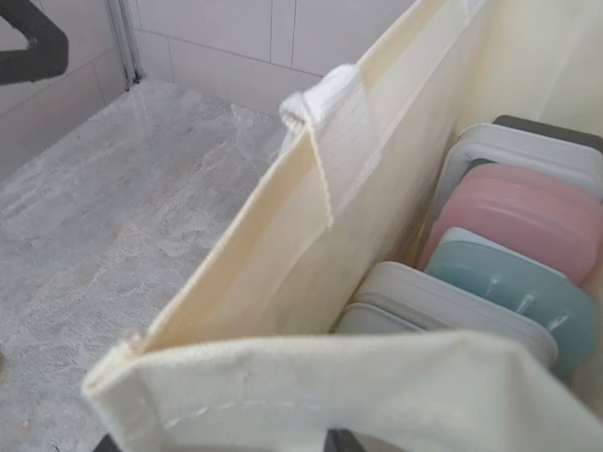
How far does the camera sit from the spot at (385, 45)? Roughly is fine.
0.16 m
Estimate how far from the lens the spot at (223, 99) is. Roughly is fine.
0.70 m
Estimate, in the real 3D scene, the distance from the spot at (392, 341) to the spot at (200, 207). Roughly is fine.
0.47 m
Judge whether the spot at (392, 341) lies more than 0.2 m away from the camera.
No
Is the distance from the camera to the spot at (69, 236) smaller than the distance from the camera to the spot at (369, 448)?
No
